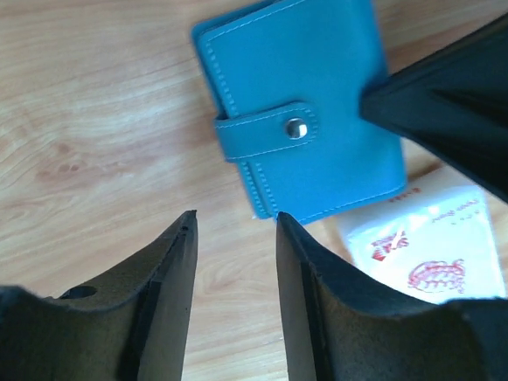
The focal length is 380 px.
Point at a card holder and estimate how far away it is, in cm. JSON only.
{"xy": [290, 53], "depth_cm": 16.0}
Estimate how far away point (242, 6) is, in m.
0.17
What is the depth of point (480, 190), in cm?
18.0
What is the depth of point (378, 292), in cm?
7.6
